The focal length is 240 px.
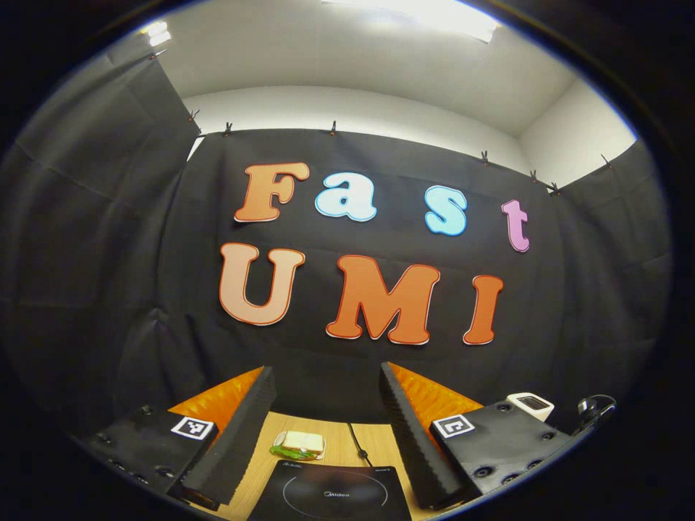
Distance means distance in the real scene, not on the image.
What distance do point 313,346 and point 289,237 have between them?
0.442m

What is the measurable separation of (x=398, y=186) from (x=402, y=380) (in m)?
0.903

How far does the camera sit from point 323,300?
74.7 centimetres

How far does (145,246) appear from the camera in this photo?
0.625 meters

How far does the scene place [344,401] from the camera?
677 mm

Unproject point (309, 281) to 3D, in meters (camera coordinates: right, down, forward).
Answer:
(-0.126, 0.079, 0.762)

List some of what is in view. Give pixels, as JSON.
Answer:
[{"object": "cooktop", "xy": [329, 493]}]

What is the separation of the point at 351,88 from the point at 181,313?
108.61 inches

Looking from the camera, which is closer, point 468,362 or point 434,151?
point 468,362

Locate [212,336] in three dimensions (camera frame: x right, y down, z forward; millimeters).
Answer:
(-490, 323, 705)

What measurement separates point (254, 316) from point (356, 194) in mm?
642

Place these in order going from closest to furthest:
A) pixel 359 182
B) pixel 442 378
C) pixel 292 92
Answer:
pixel 442 378 < pixel 359 182 < pixel 292 92

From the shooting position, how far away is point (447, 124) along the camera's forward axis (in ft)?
5.915

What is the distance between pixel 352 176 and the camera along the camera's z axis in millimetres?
908

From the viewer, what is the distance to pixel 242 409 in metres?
0.084

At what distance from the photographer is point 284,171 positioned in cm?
91.2

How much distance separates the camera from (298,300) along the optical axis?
29.35 inches

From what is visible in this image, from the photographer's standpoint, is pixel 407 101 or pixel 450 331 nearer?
pixel 450 331
